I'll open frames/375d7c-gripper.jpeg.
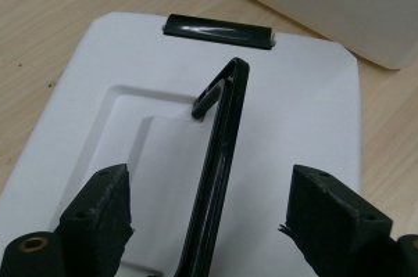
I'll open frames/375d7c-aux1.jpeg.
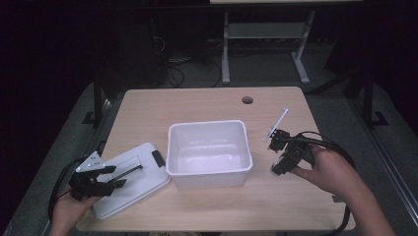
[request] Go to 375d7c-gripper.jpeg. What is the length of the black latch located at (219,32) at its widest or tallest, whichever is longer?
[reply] 6.8 centimetres
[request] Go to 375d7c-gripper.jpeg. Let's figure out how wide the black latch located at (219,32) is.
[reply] 1.5 centimetres
